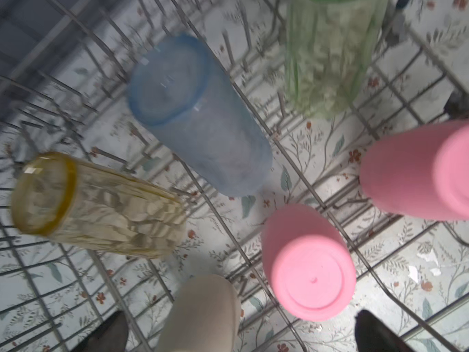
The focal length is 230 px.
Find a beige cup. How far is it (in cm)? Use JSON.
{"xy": [200, 329], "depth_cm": 18.9}
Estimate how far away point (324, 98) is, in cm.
22.3
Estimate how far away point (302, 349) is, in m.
0.29
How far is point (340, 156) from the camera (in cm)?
29.3
